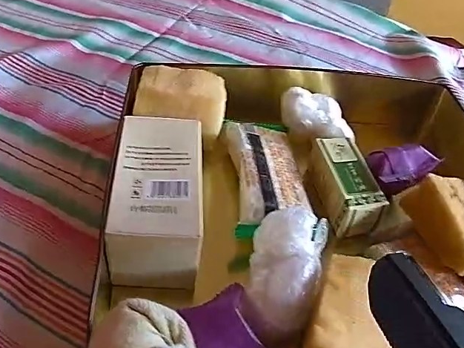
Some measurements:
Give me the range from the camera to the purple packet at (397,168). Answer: 29.2 cm.
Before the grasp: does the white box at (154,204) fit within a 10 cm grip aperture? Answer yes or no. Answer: Yes.
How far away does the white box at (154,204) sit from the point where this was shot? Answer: 24.1 cm.
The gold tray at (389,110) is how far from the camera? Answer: 37.5 cm.
